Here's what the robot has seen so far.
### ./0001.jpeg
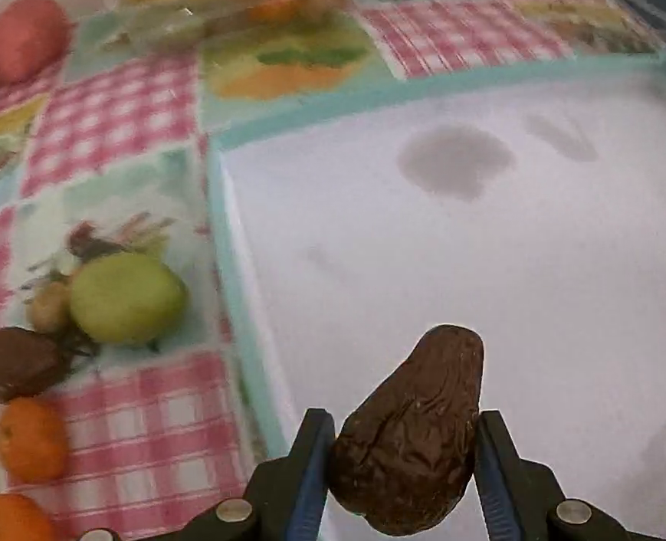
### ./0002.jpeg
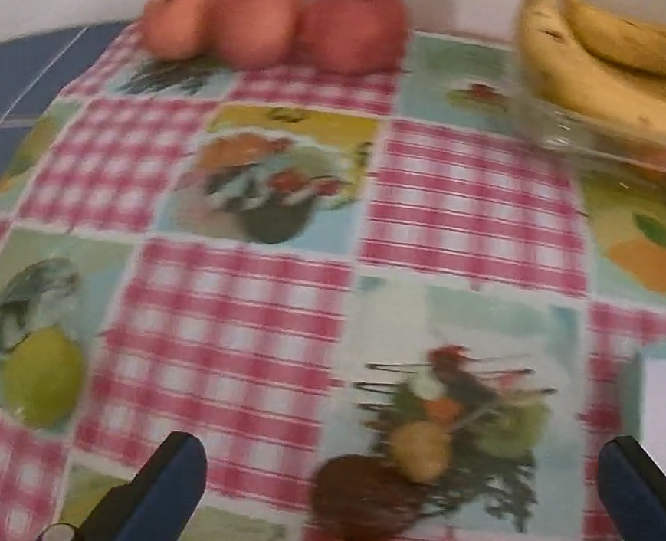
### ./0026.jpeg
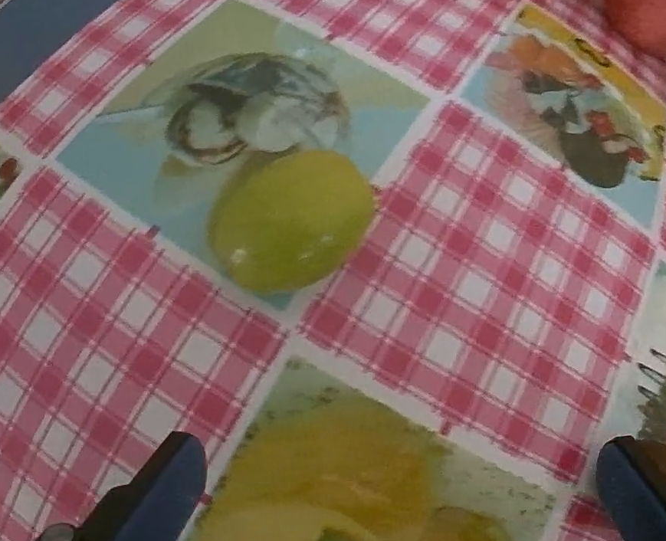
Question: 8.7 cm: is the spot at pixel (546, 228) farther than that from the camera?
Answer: yep

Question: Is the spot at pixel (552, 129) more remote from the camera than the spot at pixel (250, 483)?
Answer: yep

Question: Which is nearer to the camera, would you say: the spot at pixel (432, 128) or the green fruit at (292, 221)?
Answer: the green fruit at (292, 221)

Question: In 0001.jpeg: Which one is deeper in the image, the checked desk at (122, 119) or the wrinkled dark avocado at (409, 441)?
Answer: the checked desk

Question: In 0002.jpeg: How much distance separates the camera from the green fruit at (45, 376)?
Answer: 18.0 cm

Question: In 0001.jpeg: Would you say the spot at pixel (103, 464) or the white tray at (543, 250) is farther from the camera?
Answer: the white tray at (543, 250)

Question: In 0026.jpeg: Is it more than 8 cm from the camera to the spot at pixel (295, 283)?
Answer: yep

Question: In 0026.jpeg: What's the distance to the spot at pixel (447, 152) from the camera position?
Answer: 18.0 cm

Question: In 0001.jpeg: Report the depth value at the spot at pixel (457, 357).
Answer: 10.5 cm

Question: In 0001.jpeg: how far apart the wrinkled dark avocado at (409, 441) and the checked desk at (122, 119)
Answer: 25.0 cm

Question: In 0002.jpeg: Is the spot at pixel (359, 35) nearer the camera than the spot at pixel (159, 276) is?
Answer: nope

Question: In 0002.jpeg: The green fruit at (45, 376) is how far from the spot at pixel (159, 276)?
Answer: 8.0 cm

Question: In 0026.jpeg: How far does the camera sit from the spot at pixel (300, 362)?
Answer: 14.6 cm

